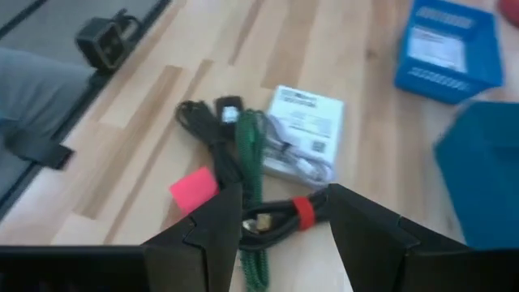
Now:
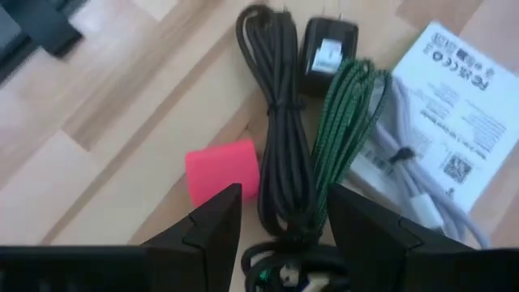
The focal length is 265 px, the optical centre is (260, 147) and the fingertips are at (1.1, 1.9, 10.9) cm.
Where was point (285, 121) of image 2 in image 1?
[219, 150]
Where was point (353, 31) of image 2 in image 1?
[239, 99]
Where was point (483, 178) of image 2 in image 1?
[332, 146]
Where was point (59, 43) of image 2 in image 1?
[59, 159]
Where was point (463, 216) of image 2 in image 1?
[321, 160]
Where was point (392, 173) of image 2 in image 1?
[286, 159]
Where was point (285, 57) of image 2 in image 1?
[208, 121]
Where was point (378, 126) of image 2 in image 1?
[267, 138]
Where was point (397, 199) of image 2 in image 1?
[293, 171]
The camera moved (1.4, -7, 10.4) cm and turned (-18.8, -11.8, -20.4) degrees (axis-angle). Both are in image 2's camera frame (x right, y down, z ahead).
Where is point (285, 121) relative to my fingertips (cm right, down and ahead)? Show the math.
Same point in image 1: (219, 150)
Lens distortion: small
Corrected for the turn = (219, 150) rotated by (18.8, 11.8, 20.4) degrees = (290, 57)
Shift in y = 57 - 121 = -64 px
Pixels from centre = 57 - 147 = -90 px
Depth = (focal length * move down - pixels from centre * move ahead) / shift = (265 * (-7) - (-90) * 10.4) / (-64) = (-1855 - (-936)) / (-64) = -919 / (-64) = 14.4 cm
Right of the camera = (x - centre x) * depth / focal length = (285 - 260) * 14.4 / 265 = 1.4 cm
Down from the camera = (y - centre y) * depth / focal length = (121 - 147) * 14.4 / 265 = -1.4 cm
From the fingertips = (right, down, depth) - fingertips = (1.4, -1.4, 14.4) - (1.1, 1.9, 10.9) = (0.3, -3.3, 3.5) cm
Between the fingers? no
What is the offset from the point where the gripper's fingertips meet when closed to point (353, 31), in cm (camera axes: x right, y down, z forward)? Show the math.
Same point in image 1: (239, 99)
Lens distortion: small
Corrected for the turn = (239, 99) rotated by (18.8, 11.8, 20.4) degrees = (332, 5)
Shift in y = 5 - 31 = -26 px
Pixels from centre = 5 - 147 = -142 px
Depth = (focal length * move down - pixels from centre * move ahead) / shift = (265 * (-7) - (-142) * 10.4) / (-26) = (-1855 - (-1476.8)) / (-26) = -378.2 / (-26) = 14.5 cm
Right of the camera = (x - centre x) * depth / focal length = (353 - 260) * 14.5 / 265 = 5.1 cm
Down from the camera = (y - centre y) * depth / focal length = (31 - 147) * 14.5 / 265 = -6.3 cm
From the fingertips = (right, down, depth) - fingertips = (5.1, -6.3, 14.5) - (1.1, 1.9, 10.9) = (4.0, -8.2, 3.6) cm
Between the fingers? no
